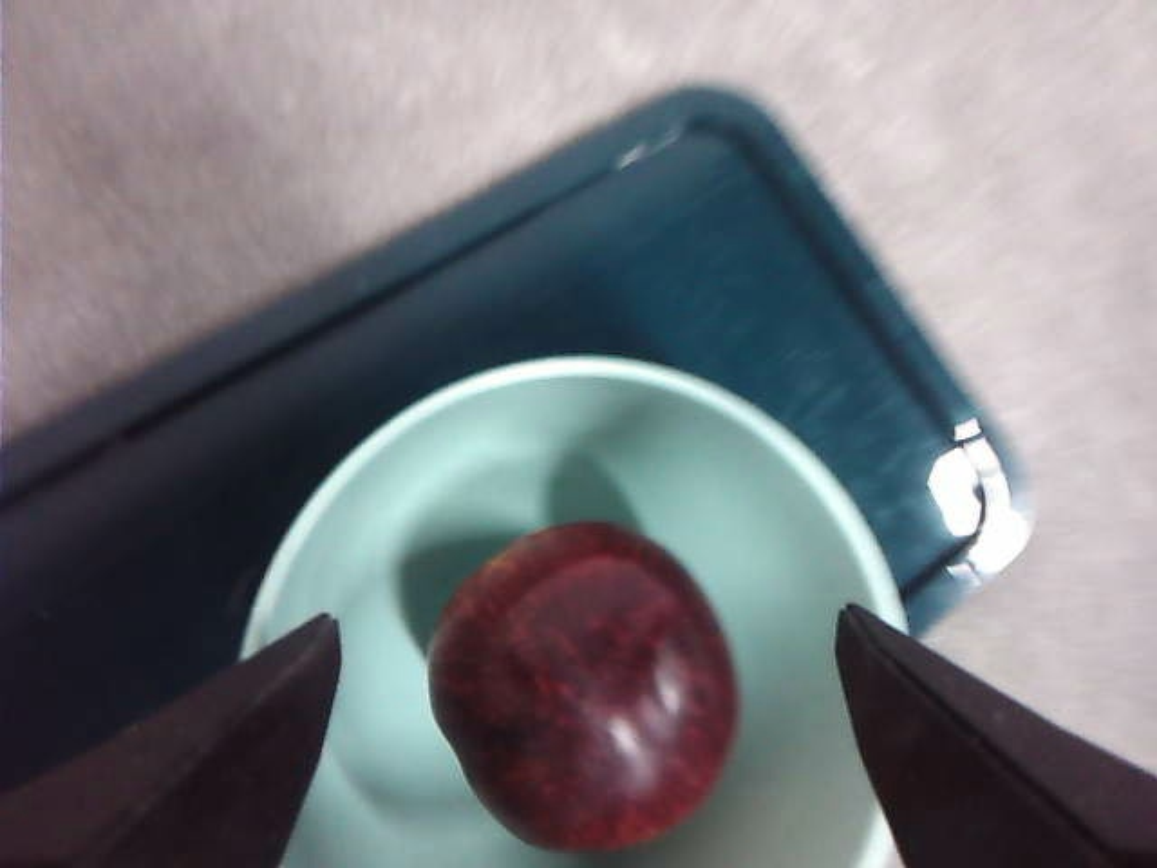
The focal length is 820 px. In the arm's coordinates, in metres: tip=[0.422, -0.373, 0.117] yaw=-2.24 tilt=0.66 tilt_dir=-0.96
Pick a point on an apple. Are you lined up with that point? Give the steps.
Apple: at (584, 700)
Going straight down, the gripper lands at: (567, 637)
Offset right in the image: about 0.003 m
Offset up in the image: about -0.010 m
Image right, in the arm's axes = (cos(yaw), sin(yaw)) = (cos(-2.24), sin(-2.24)) = (-0.620, -0.784)
Image up, in the arm's axes = (-sin(yaw), cos(yaw)) = (0.784, -0.620)
Move = offset right * image right + offset up * image up = 0.003 * (-0.620, -0.784) + (-0.010) * (0.784, -0.620) = (-0.010, 0.004) m
Goal = tip + move = (0.422, -0.373) + (-0.010, 0.004) = (0.412, -0.369) m
Distance to move = sqrt((-0.010)^2 + 0.004^2) = 0.011 m
Lined up (within 0.02 m)? 0.011 < 0.02, so yes
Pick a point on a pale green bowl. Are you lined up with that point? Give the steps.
Pale green bowl: at (525, 447)
Going straight down, the gripper lands at: (567, 637)
Offset right in the image: about -0.003 m
Offset up in the image: about 0.046 m
Image right, in the arm's axes = (cos(yaw), sin(yaw)) = (cos(-2.24), sin(-2.24)) = (-0.620, -0.784)
Image up, in the arm's axes = (-sin(yaw), cos(yaw)) = (0.784, -0.620)
Move = offset right * image right + offset up * image up = -0.003 * (-0.620, -0.784) + 0.046 * (0.784, -0.620) = (0.038, -0.026) m
Goal = tip + move = (0.422, -0.373) + (0.038, -0.026) = (0.460, -0.399) m
Distance to move = sqrt(0.038^2 + (-0.026)^2) = 0.046 m
Lined up (within 0.02 m)? 0.046 >= 0.02, so no
